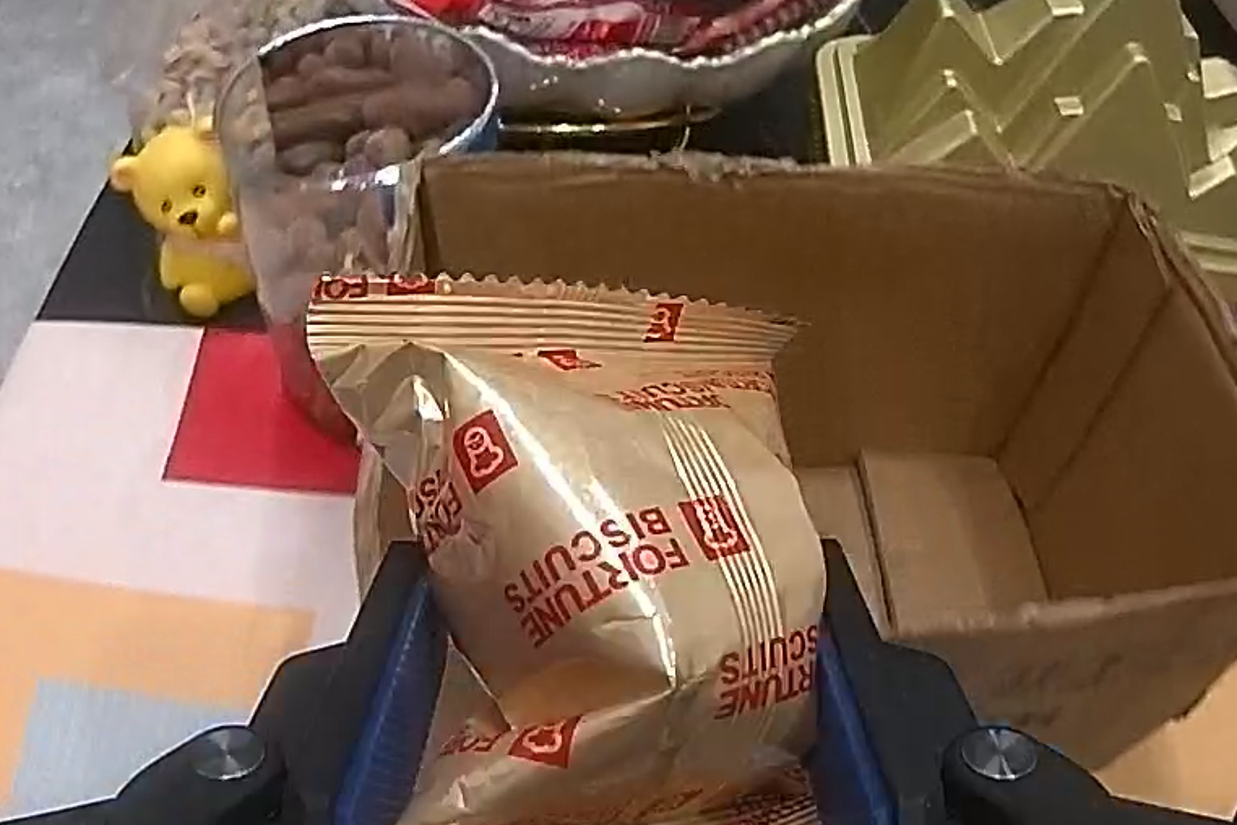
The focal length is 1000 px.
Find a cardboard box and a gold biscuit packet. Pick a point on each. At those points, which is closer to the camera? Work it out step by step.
Cardboard box: at (1049, 458), depth ≈ 35.2 cm
Gold biscuit packet: at (617, 539), depth ≈ 9.1 cm
Depths: 9.1 < 35.2
Closer to the camera: gold biscuit packet
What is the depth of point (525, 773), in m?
0.08
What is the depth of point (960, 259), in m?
0.31
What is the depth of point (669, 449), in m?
0.10
